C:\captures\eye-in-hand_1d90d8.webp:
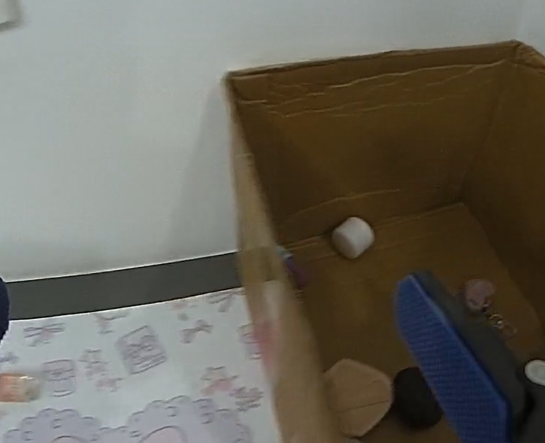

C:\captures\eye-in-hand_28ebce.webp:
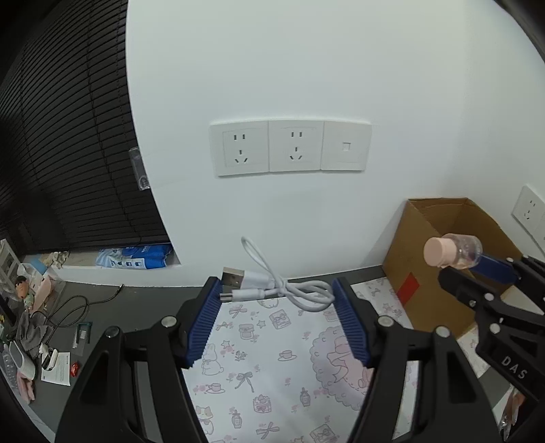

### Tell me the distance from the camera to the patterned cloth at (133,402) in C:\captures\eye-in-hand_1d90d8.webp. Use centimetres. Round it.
37 centimetres.

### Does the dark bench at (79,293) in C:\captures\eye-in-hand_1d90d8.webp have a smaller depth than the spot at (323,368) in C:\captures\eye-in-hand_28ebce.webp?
No.

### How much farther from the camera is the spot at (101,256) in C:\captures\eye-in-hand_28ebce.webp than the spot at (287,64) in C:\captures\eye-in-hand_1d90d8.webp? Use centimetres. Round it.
9 centimetres.

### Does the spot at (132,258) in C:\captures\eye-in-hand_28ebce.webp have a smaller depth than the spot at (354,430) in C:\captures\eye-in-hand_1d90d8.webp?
No.

